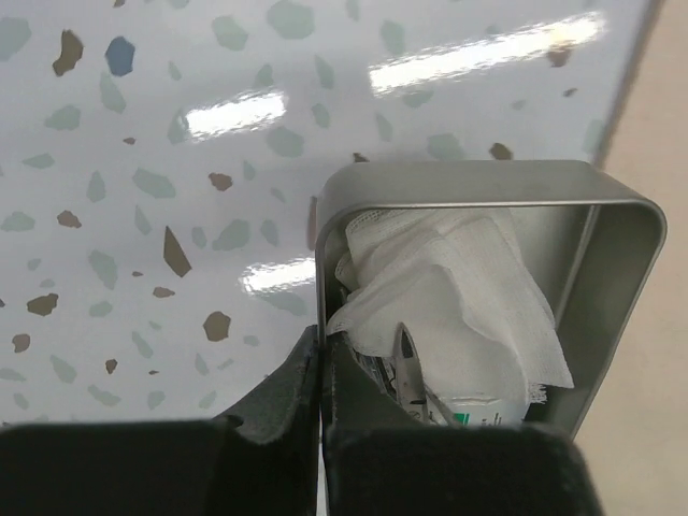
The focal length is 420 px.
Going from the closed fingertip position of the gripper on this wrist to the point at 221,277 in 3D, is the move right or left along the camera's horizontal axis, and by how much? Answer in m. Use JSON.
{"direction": "left", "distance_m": 0.058}

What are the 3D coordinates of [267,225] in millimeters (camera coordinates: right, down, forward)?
(-41, -18, 206)

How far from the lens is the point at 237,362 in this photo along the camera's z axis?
9.21 inches

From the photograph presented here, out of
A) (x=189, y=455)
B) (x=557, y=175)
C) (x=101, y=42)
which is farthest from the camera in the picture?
(x=101, y=42)

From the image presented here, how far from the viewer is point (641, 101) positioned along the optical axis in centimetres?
18.6

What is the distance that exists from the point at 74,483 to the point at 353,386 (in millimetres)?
65

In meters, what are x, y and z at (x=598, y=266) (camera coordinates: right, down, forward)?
(0.081, 0.001, 0.136)

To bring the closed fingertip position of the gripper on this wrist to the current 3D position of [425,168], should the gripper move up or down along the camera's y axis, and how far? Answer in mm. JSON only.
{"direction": "up", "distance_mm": 54}

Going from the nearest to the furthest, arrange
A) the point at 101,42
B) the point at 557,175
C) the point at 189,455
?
1. the point at 189,455
2. the point at 557,175
3. the point at 101,42

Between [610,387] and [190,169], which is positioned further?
[610,387]

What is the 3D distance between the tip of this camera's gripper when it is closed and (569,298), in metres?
0.09

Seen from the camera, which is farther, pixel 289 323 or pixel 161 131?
pixel 289 323

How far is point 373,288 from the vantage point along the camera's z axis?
12.6 cm

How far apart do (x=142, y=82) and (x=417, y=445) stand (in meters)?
0.20

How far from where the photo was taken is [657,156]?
0.20m

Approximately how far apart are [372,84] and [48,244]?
17.6 cm

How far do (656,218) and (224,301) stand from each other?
18.7 centimetres

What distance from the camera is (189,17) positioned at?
0.566 ft

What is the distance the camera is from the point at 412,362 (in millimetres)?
136

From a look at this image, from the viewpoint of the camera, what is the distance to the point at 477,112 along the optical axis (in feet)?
0.62

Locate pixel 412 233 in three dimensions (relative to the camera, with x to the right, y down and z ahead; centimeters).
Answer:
(1.8, -0.8, 12.3)

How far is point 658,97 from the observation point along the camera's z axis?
18.6 cm

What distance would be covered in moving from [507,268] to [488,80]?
10.2cm

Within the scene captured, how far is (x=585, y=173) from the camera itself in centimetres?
12.3

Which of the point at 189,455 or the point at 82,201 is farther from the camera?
the point at 82,201

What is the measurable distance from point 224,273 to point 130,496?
191mm

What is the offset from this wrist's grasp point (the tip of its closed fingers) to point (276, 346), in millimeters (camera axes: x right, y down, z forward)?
(-33, 22, 82)
